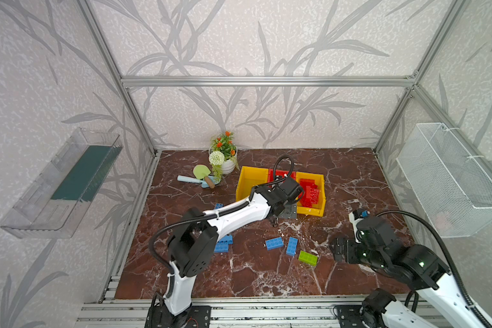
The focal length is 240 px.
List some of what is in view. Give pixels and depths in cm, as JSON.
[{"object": "green toy shovel", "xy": [200, 172], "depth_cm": 113.6}, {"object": "blue brick upright", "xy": [290, 250], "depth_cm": 88.1}, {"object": "green brick", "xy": [305, 256], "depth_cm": 86.6}, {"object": "potted plant orange flowers", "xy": [223, 155], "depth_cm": 101.1}]
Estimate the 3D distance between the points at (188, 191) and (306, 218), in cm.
53.6
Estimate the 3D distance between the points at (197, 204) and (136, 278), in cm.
34.8
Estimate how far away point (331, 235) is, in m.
0.94
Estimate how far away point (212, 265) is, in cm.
86.2
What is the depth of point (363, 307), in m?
0.69
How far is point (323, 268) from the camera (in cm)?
85.4
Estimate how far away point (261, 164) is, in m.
1.18
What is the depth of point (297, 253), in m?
0.89
